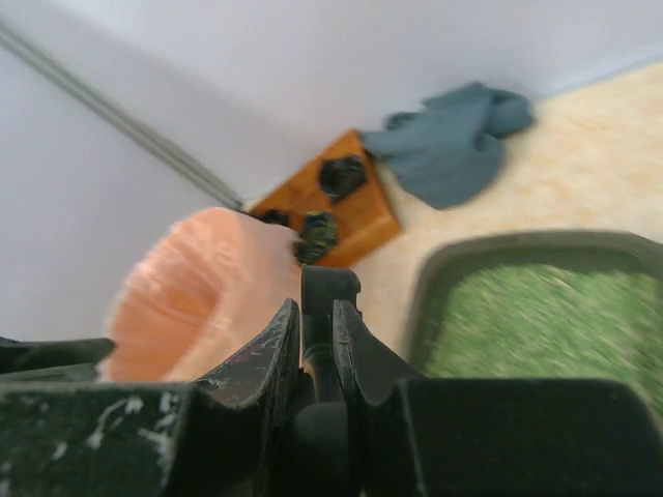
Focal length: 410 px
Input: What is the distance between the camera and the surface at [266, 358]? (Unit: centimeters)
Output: 9.0
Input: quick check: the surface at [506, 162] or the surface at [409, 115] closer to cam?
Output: surface at [506, 162]
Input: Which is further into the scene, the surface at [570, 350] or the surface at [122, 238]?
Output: surface at [122, 238]
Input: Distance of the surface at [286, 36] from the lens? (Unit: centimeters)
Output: 63.1
